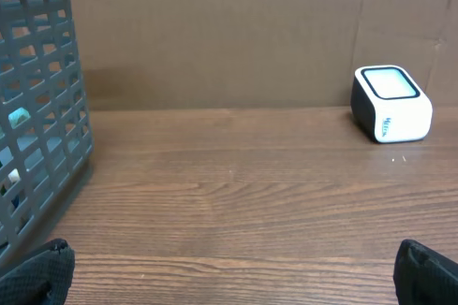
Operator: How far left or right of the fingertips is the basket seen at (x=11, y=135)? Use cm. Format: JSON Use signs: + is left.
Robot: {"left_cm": 18.8}
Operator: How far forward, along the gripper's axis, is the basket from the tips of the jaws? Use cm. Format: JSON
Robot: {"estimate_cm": 16.7}
